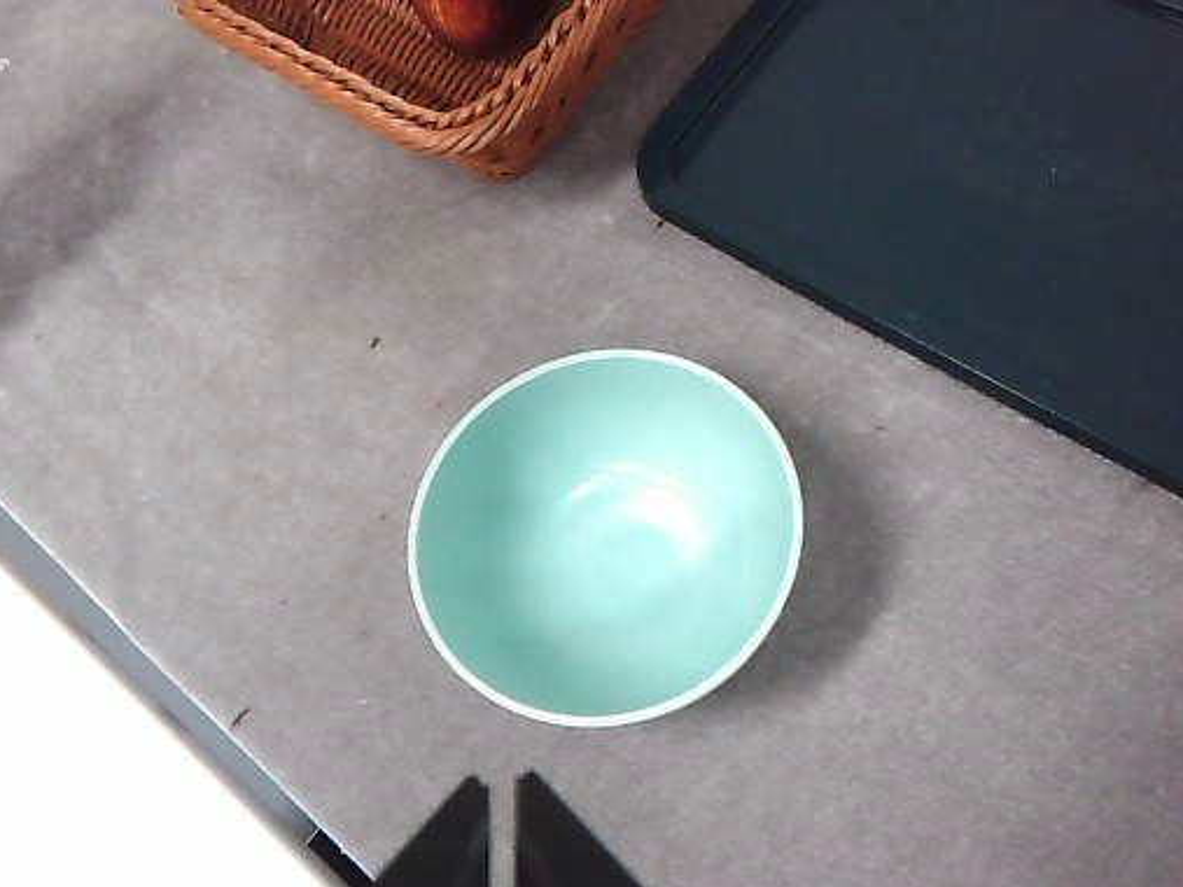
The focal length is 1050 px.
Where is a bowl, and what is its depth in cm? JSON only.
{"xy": [607, 538], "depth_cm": 37.2}
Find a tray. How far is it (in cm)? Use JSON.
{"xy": [990, 185], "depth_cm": 36.9}
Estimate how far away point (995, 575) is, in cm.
33.1
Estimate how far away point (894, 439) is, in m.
0.355
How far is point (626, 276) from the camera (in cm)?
40.5
